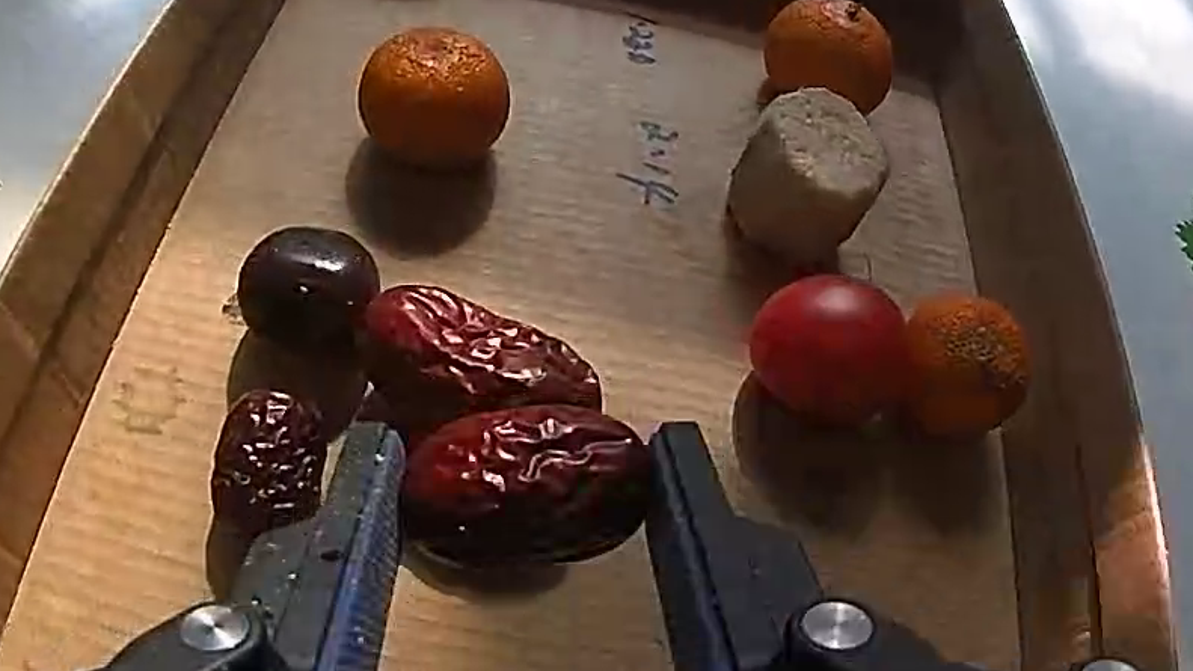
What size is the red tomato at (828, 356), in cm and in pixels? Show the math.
True size ≈ 2.9 cm
Edges: (828, 275), (828, 421)
Size in the image = 421 − 275 = 146 px
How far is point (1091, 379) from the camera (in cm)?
16.7
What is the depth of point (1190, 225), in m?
0.249
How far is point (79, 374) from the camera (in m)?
0.160
